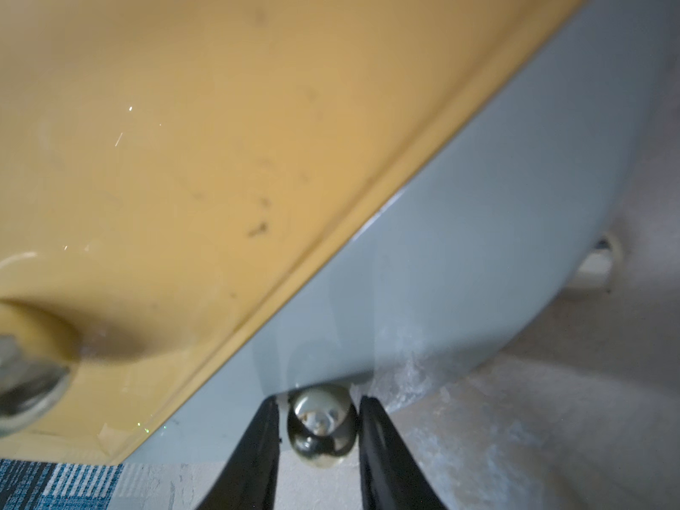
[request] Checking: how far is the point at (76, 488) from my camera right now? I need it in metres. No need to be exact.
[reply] Approximately 0.53 metres.
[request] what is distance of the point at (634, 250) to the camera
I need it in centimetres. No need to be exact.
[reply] Approximately 10 centimetres.
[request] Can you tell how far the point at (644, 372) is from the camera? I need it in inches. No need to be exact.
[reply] Approximately 4 inches.
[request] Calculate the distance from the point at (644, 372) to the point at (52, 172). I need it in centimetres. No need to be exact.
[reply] Approximately 14 centimetres.
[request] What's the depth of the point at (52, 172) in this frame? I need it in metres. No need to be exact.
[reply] Approximately 0.04 metres.
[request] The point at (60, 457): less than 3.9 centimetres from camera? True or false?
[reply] False.
